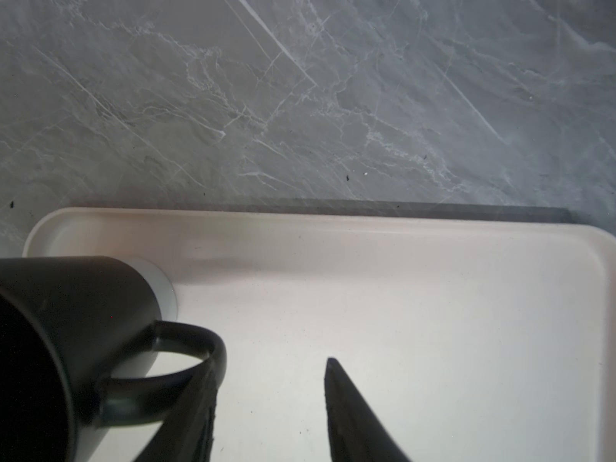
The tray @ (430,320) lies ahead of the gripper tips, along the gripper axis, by 6.3 cm.
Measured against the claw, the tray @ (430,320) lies right.
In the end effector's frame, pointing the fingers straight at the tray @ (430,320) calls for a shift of 10.6 cm right and 3.9 cm down.
